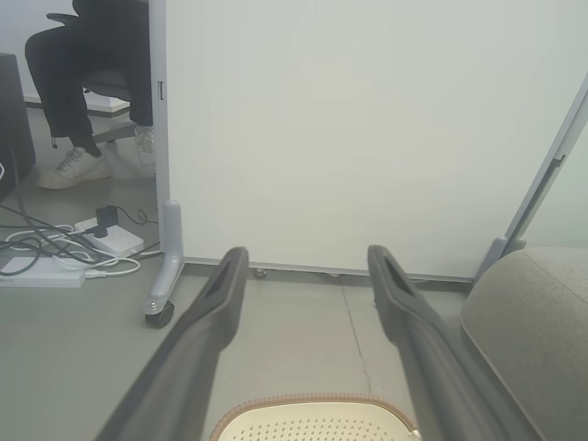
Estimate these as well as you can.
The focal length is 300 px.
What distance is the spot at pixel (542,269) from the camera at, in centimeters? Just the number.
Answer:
51.9
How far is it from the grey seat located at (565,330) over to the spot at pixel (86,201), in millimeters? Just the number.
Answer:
1428
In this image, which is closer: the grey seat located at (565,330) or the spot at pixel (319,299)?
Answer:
grey seat located at (565,330)
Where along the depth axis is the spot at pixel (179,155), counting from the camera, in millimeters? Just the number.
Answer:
668
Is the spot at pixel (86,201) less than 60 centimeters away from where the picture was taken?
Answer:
No
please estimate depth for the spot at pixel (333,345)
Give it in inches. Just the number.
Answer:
28.1
